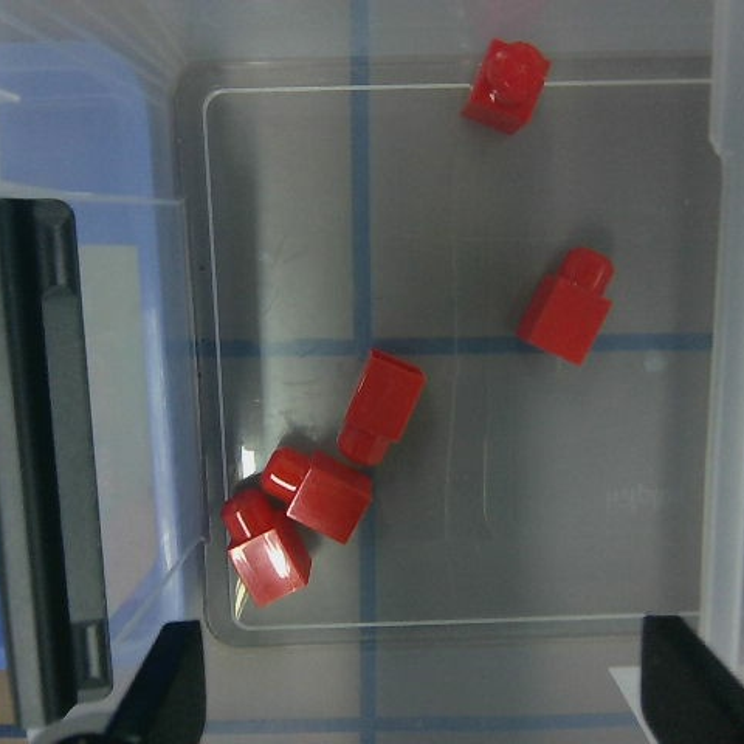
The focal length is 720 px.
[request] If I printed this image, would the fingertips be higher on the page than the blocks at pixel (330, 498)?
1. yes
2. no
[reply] 2.
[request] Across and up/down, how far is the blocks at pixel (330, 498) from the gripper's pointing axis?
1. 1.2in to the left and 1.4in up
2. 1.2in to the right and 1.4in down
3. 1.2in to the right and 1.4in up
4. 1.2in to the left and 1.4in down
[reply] 4.
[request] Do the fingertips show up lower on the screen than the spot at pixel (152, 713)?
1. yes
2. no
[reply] 2.
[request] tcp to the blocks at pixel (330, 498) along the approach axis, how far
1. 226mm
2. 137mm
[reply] 1.
